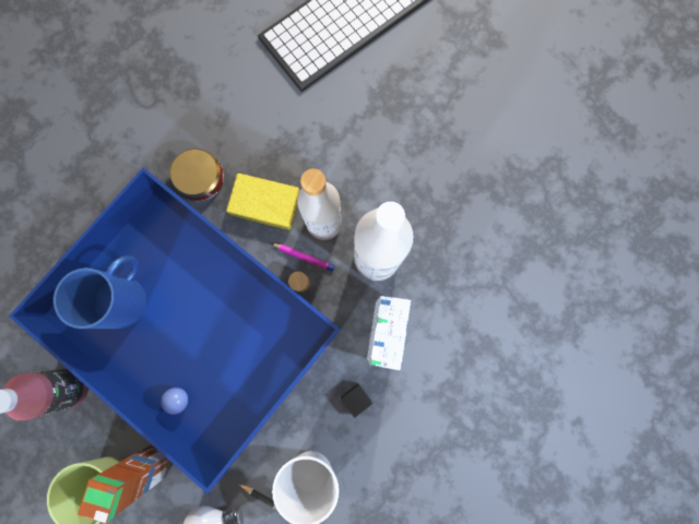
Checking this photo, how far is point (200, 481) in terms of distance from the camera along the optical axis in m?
0.693

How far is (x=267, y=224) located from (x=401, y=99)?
0.322 m

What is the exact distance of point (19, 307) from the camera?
2.391 feet

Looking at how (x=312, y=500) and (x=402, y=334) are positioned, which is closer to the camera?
(x=402, y=334)

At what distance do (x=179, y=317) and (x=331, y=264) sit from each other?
0.265 m

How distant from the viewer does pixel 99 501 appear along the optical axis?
58.3 cm

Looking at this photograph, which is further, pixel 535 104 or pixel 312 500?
pixel 535 104

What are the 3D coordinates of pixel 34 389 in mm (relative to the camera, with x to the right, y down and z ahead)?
(-435, 176, 667)

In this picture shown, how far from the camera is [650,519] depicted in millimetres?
749

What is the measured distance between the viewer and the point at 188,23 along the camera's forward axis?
0.875m

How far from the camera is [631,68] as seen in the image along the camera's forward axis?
0.856 metres

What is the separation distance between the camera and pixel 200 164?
800mm

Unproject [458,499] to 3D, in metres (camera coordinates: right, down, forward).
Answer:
(0.170, 0.371, 0.755)

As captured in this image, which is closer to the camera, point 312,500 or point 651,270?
point 312,500

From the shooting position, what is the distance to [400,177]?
0.831m

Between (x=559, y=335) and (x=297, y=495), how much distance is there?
1.596 feet

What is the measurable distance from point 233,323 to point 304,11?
561mm
